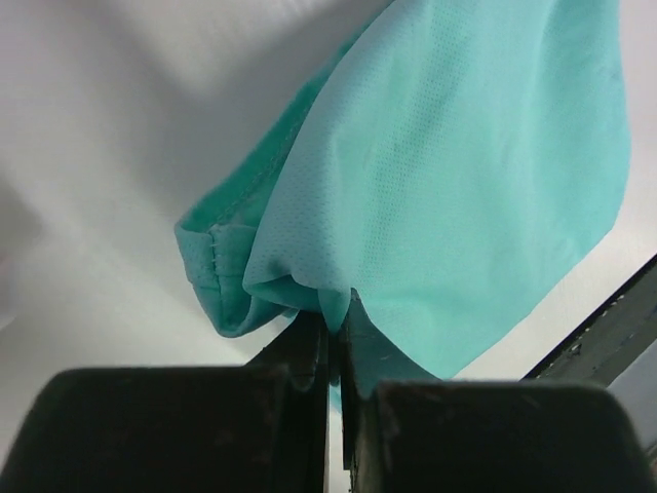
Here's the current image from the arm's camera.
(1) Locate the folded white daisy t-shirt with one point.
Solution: I don't see any folded white daisy t-shirt in this image.
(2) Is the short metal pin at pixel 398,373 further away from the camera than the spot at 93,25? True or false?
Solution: I can't answer that: there isn't a short metal pin in the photo.
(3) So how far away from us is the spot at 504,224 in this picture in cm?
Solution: Roughly 23.3 cm from the viewpoint.
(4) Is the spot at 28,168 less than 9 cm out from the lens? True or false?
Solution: false
